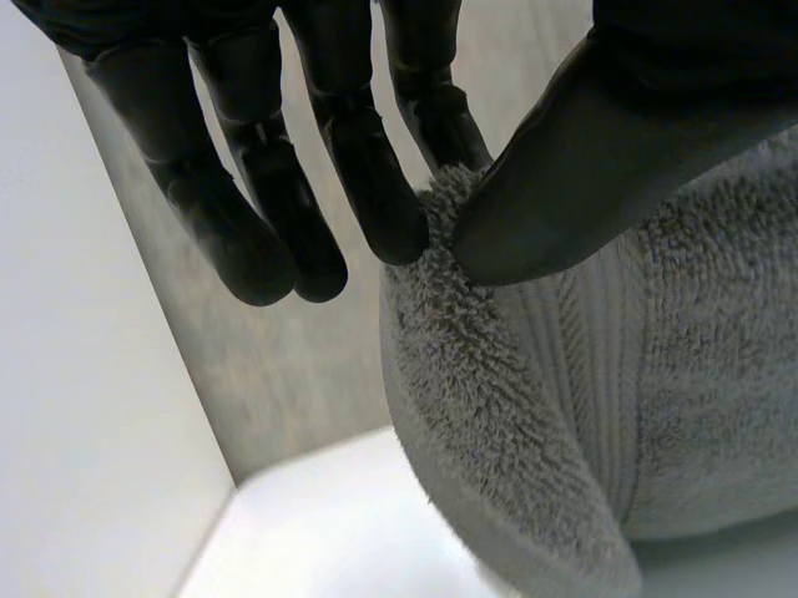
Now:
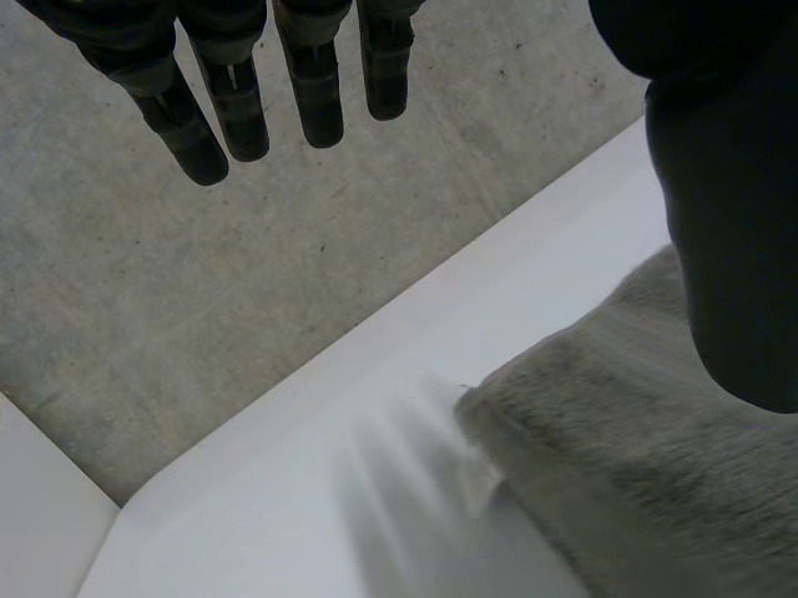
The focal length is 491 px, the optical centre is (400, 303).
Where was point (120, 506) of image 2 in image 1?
[236, 485]
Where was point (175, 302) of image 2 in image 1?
[330, 333]
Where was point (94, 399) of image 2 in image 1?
[244, 391]
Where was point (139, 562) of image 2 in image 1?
[255, 546]
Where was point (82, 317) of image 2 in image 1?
[258, 324]
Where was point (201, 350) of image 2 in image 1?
[337, 378]
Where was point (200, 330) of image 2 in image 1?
[342, 362]
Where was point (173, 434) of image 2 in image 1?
[293, 440]
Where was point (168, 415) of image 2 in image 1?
[295, 423]
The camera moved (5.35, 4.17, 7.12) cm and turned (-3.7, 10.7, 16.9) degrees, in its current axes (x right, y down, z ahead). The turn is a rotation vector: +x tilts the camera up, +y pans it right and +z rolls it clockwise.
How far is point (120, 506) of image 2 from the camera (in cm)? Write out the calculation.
In image 1: (236, 485)
Lens distortion: small
Without the rotation = (236, 485) rotated by (3.7, -10.7, -16.9) degrees = (194, 517)
Parallax in x = 194 − 120 = 74 px
Pixels from centre = 194 − 400 = -206 px
Depth = (focal length × move right − pixels from centre × move ahead) ÷ parallax = (491 × 5.35 − (-206) × 7.12) ÷ 74 = (2626.85 − (-1466.72)) ÷ 74 = 4093.57 ÷ 74 = 55.3 cm
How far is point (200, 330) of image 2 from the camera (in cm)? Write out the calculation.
In image 1: (342, 362)
Lens distortion: small
Without the rotation = (342, 362) rotated by (3.7, -10.7, -16.9) degrees = (264, 360)
Parallax in x = 264 − 200 = 64 px
Pixels from centre = 264 − 400 = -136 px
Depth = (focal length × move right − pixels from centre × move ahead) ÷ parallax = (491 × 5.35 − (-136) × 7.12) ÷ 64 = (2626.85 − (-968.32)) ÷ 64 = 3595.17 ÷ 64 = 56.2 cm
